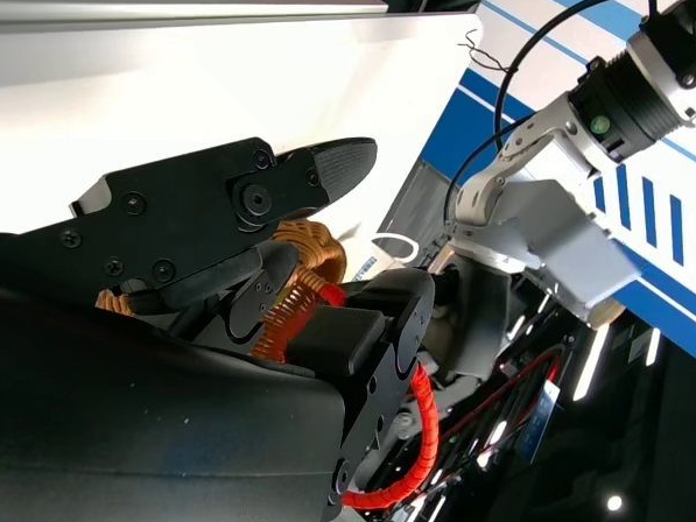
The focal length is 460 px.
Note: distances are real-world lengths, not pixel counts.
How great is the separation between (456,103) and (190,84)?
103.8cm

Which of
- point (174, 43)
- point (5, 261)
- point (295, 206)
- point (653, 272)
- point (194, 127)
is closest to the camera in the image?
point (5, 261)

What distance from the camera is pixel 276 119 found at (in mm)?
340

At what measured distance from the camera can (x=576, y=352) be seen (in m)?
4.659

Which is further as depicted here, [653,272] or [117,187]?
[653,272]

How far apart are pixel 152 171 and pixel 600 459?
4159 mm

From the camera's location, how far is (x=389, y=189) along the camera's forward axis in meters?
0.678

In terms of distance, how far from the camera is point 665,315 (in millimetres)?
1068

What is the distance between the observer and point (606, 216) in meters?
1.056

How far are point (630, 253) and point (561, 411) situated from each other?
3776 millimetres

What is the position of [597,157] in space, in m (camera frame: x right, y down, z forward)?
(0.180, -0.074, 0.330)

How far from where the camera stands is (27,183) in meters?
0.206

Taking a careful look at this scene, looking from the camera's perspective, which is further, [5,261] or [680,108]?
[680,108]

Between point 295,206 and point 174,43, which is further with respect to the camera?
point 174,43

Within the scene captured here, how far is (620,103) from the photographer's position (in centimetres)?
31.1

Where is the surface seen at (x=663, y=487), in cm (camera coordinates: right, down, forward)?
(196.4, 141.1, 281.5)

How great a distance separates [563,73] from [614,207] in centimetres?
32.0

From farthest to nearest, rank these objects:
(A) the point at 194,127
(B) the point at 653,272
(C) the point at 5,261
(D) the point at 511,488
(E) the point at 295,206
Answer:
1. (D) the point at 511,488
2. (B) the point at 653,272
3. (A) the point at 194,127
4. (E) the point at 295,206
5. (C) the point at 5,261

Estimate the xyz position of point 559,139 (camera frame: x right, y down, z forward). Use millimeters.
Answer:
(152, -88, 331)

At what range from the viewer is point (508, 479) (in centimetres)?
422.0

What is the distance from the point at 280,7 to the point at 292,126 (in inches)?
4.18

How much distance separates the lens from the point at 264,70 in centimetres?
28.9

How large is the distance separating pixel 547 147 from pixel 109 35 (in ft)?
0.915
